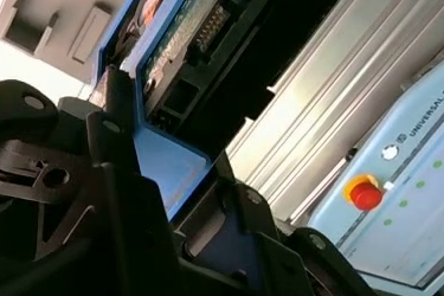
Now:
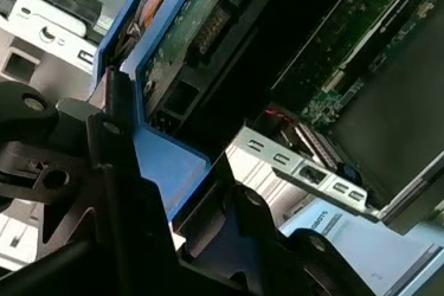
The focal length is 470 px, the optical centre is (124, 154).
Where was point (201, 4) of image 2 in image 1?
moved
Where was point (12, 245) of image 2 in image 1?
hidden
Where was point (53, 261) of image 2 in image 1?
on the gripper
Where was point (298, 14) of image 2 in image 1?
moved
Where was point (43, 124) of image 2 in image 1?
on the gripper
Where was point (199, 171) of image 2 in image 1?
moved
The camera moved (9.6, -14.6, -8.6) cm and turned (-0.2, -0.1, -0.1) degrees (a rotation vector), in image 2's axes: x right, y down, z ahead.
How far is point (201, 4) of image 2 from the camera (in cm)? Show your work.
In image 1: it moved, so can't triangulate
Depth by eye ≈ 13.4 cm
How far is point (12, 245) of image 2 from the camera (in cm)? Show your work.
In image 1: hidden, so can't triangulate
Depth by eye ≈ 58.1 cm
